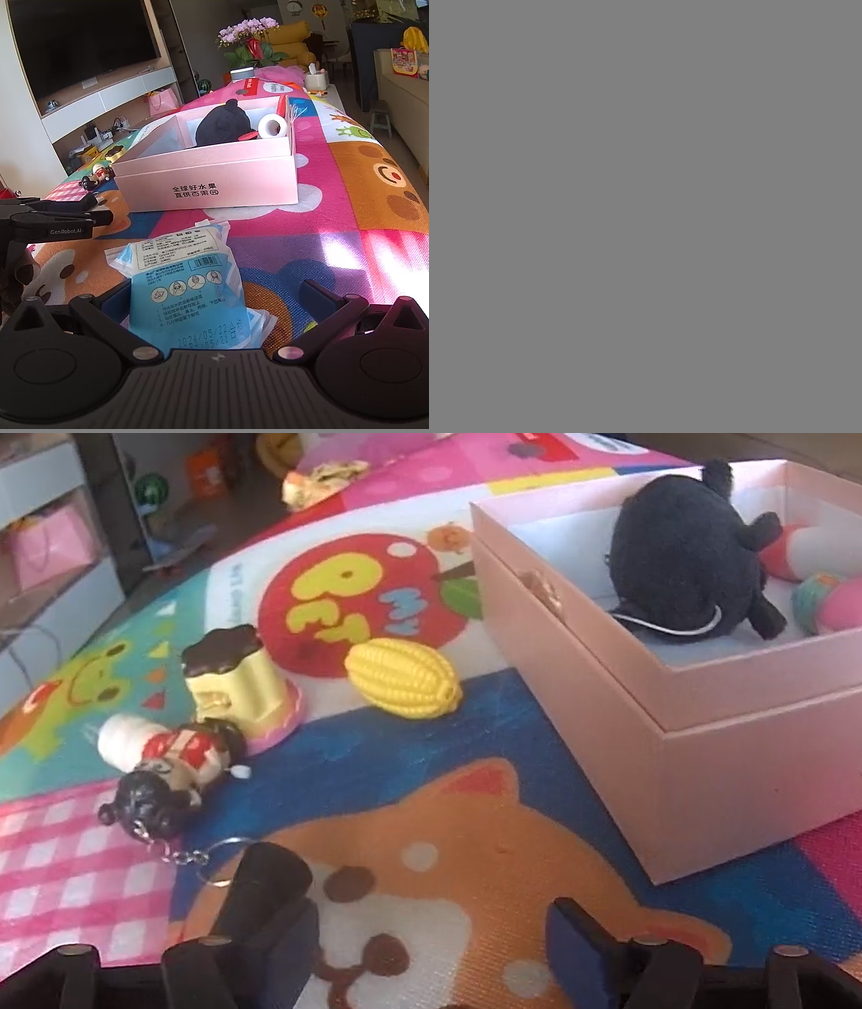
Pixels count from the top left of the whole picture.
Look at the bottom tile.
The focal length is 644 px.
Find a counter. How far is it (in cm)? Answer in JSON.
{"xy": [596, 876], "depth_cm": 18.2}
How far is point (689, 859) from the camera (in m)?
0.168
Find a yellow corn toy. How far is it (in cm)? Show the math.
Position in the image: (399, 678)
Edge pixels: (391, 714), (417, 642)
Size in the image = √((417 - 391)² + (714 - 642)²) = 77 px
Real size ≈ 3.1 cm
Distance from the camera = focal length · real size / size in the image = 644 · 3.1 / 77 = 25.9 cm
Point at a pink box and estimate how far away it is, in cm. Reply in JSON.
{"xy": [810, 721], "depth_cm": 14.8}
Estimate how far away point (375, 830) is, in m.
0.219
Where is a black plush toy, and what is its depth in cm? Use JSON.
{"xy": [681, 559], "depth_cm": 24.7}
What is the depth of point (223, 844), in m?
0.227
